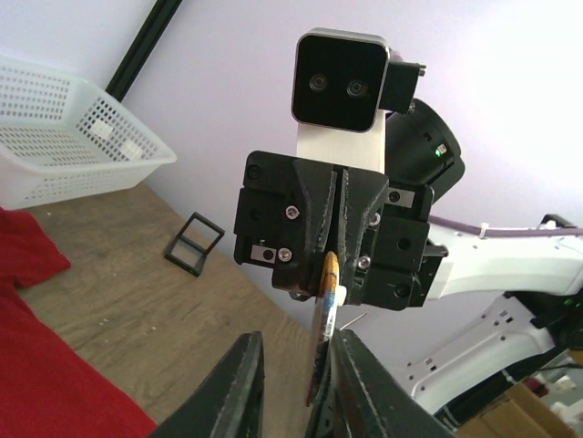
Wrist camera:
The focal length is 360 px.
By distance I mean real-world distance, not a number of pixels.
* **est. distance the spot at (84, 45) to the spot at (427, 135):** 713 millimeters
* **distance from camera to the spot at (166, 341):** 484 millimeters
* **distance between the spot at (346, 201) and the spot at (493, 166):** 648 millimeters
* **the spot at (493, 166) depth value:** 677 millimeters
